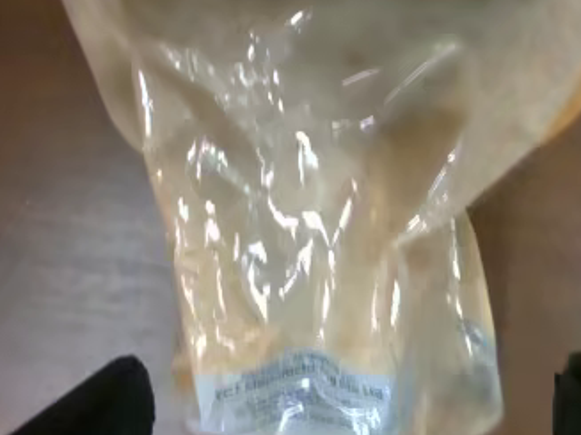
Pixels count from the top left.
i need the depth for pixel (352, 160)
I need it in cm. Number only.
15.1
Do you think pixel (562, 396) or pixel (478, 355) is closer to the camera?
pixel (562, 396)
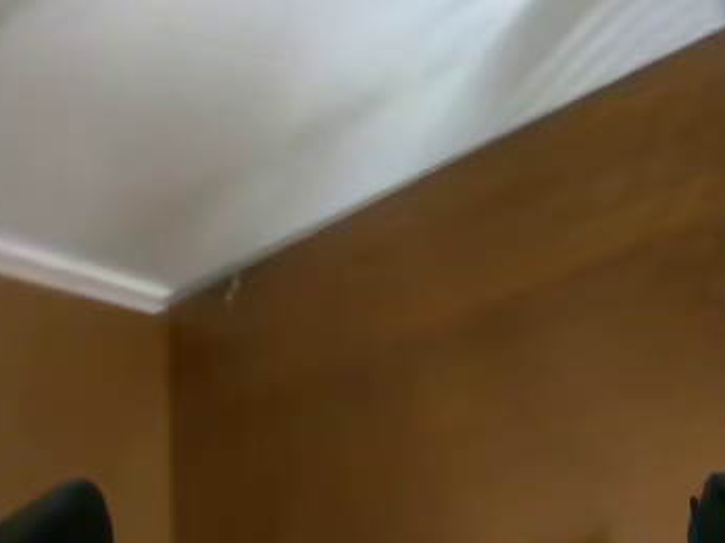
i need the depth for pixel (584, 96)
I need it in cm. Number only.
58.2
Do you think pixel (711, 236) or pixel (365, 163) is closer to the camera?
pixel (711, 236)
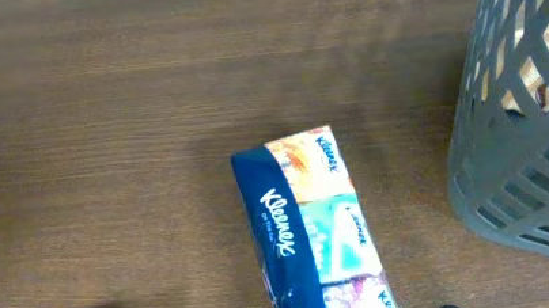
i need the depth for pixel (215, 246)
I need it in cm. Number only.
33.1
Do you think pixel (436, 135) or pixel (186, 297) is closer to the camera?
pixel (186, 297)
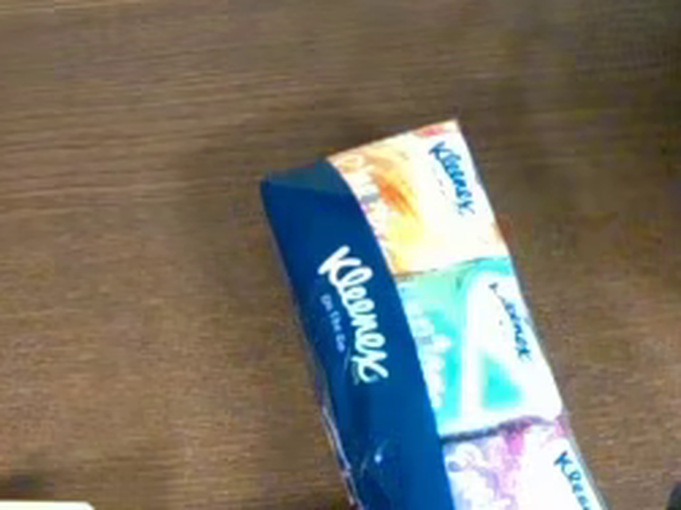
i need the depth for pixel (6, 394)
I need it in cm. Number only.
33.3
